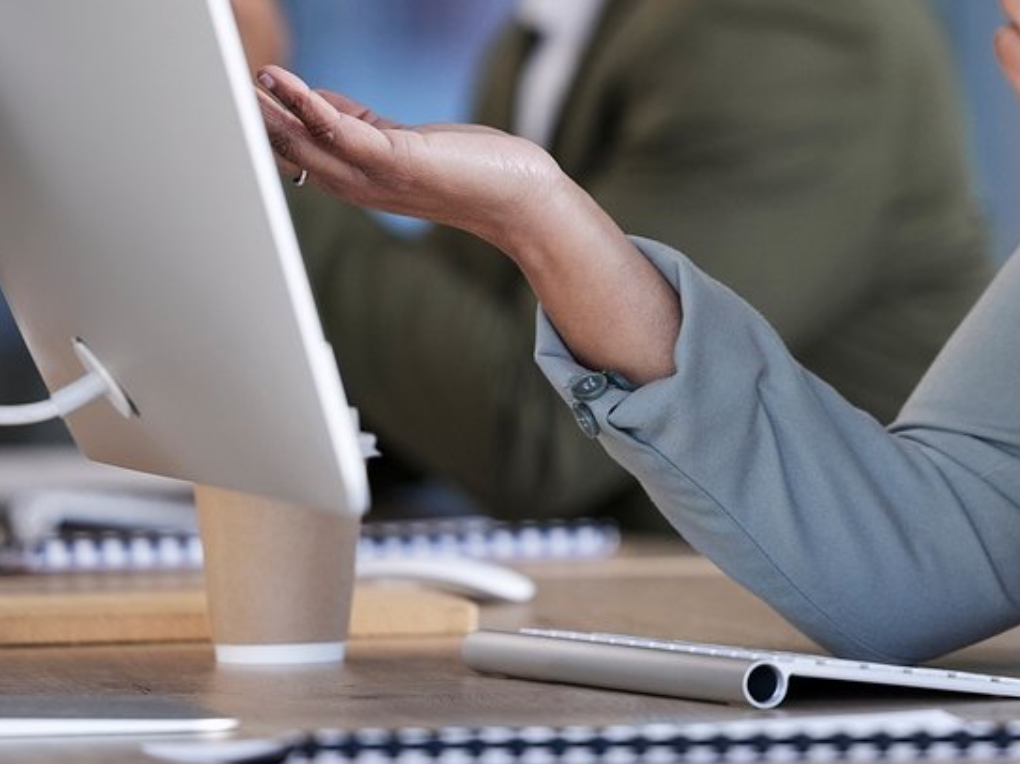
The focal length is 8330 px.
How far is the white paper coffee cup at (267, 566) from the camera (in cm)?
365.5
